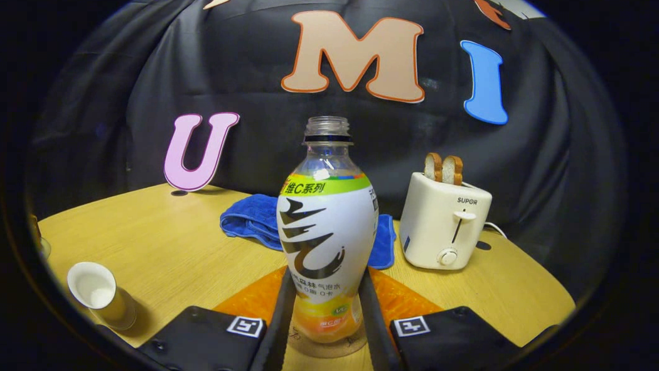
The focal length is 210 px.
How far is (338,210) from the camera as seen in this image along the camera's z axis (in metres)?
0.087

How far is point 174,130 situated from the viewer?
0.506 m

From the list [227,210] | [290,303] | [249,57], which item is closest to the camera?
[290,303]

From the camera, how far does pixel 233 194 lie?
55.6 centimetres

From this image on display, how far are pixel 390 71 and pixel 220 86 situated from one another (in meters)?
0.496

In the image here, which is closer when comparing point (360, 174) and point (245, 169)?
point (360, 174)

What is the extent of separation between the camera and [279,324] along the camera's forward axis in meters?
0.071

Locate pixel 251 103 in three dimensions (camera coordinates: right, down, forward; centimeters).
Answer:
(-22.3, -26.8, 49.2)

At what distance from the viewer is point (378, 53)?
39.7cm

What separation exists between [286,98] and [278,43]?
8.61 inches

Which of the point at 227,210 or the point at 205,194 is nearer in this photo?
the point at 227,210

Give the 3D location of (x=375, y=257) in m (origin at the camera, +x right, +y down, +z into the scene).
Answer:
(0.077, 0.137, 0.307)

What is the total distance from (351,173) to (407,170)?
42.6 centimetres

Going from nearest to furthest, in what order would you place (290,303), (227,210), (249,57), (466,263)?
1. (290,303)
2. (466,263)
3. (227,210)
4. (249,57)

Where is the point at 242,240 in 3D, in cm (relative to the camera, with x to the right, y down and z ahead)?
(-15.0, 11.0, 30.9)

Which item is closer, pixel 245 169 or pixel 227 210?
pixel 227 210

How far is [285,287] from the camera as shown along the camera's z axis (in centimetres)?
10.7

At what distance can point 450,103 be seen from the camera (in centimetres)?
40.5

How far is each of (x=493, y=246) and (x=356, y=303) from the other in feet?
1.480

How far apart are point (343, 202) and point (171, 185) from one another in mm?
675

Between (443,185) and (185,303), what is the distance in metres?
0.377

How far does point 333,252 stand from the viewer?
8.9 centimetres

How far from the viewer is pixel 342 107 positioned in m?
0.456
